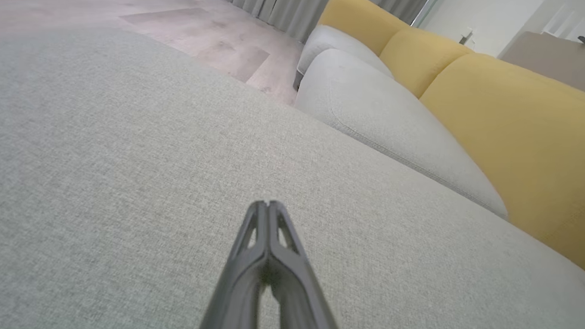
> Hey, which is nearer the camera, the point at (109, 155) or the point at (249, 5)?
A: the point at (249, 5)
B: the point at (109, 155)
B: the point at (109, 155)
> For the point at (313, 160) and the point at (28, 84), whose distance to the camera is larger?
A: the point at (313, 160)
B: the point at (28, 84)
A: the point at (313, 160)
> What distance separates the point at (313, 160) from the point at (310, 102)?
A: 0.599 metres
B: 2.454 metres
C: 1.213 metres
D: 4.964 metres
A: 0.599 metres
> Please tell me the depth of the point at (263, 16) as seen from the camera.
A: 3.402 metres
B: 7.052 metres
A: 3.402 metres
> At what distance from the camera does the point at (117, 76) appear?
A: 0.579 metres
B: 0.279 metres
B: 0.279 metres
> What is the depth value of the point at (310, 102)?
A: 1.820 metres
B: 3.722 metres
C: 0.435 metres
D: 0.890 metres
D: 0.890 metres
